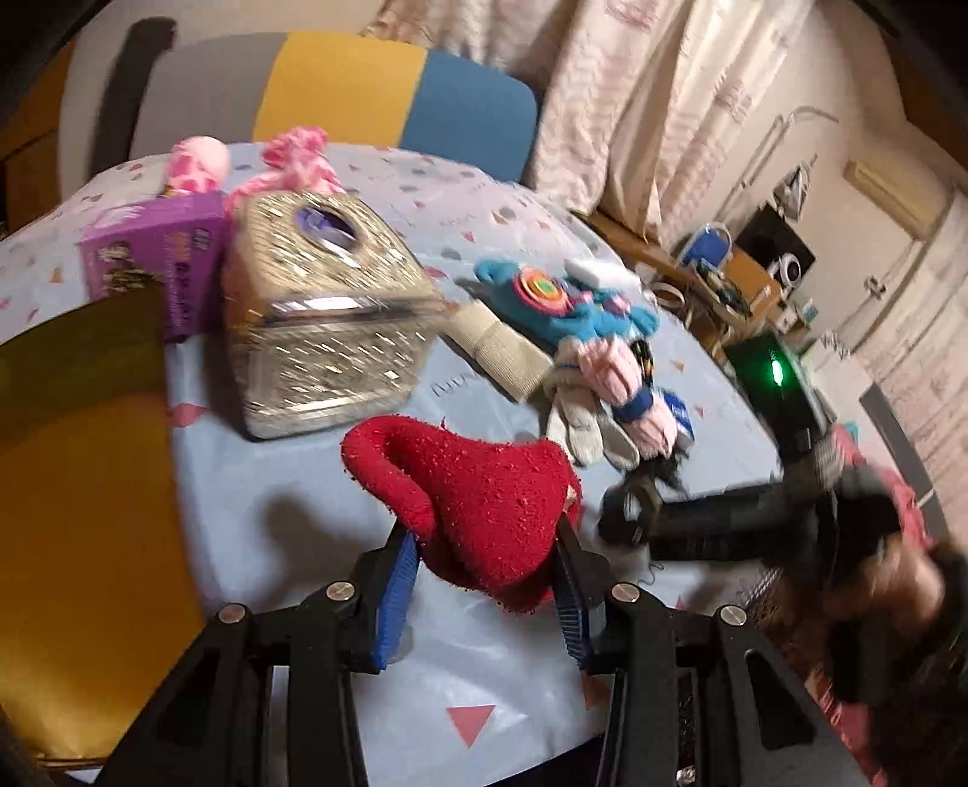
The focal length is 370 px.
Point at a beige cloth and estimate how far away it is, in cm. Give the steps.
Pixel: (502, 352)
Endpoints: (480, 369), (513, 329)
Size in the image = sqrt((513 - 480)^2 + (369 - 329)^2) = 52 px
Real size: about 4.7 cm
Distance = focal length * real size / size in the image = 370 * 4.7 / 52 = 33.4 cm
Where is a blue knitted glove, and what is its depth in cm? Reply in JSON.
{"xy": [565, 326], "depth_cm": 36.7}
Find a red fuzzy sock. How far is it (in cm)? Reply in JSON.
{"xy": [478, 490], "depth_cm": 10.4}
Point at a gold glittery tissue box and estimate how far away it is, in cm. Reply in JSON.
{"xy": [328, 326], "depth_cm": 16.4}
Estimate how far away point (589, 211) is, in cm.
100.6
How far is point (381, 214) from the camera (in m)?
0.486
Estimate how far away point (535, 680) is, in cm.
17.0
